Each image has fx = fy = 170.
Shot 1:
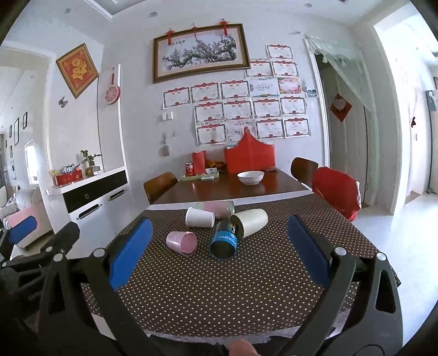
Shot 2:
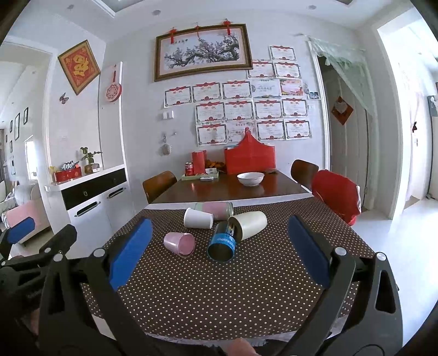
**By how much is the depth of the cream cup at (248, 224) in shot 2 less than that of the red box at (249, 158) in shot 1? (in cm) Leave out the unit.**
91.5

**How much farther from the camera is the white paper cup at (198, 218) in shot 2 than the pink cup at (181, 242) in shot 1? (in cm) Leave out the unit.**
14.5

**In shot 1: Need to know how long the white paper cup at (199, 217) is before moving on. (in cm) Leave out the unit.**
10.2

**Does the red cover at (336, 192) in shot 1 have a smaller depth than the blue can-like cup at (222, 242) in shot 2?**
no

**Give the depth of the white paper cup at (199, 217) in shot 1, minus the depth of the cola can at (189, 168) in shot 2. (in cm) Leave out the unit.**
-87.4

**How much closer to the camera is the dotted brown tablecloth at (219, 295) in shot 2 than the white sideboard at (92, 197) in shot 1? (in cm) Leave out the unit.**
83.4

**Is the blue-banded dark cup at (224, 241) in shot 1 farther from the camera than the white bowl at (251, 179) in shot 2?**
no

